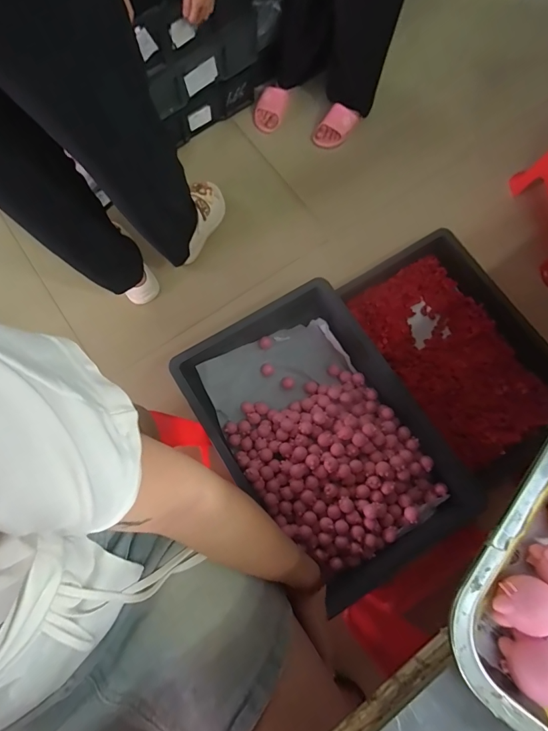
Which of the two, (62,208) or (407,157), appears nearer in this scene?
(62,208)

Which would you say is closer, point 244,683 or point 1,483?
point 1,483

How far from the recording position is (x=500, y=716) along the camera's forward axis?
18.8 centimetres

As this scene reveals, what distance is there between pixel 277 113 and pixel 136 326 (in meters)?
0.82

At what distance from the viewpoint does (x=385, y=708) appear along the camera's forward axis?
8.29 inches

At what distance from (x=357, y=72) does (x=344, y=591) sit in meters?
1.41

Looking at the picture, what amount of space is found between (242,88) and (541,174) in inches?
36.60

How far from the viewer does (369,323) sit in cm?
104.6

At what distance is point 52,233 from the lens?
825mm

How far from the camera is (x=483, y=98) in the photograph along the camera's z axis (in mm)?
1324

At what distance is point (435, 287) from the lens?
1116mm

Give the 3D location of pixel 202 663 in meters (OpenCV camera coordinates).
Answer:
(-0.068, 0.278, 0.327)

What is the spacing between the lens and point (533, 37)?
59.10 inches

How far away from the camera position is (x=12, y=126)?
0.62 m

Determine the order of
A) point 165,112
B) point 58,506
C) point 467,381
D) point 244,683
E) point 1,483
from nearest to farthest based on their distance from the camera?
1. point 1,483
2. point 58,506
3. point 244,683
4. point 467,381
5. point 165,112

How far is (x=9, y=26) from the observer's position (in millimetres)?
536

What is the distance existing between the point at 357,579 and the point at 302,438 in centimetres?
29.2

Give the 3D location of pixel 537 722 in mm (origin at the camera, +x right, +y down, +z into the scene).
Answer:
(135, 184, 191)

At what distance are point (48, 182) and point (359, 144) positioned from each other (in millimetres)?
942

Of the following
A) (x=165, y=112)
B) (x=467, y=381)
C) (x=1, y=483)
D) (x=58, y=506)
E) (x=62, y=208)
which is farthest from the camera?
(x=165, y=112)

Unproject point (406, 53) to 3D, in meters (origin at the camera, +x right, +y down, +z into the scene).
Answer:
(0.415, -0.988, 1.327)

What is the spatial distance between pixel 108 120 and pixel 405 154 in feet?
2.95
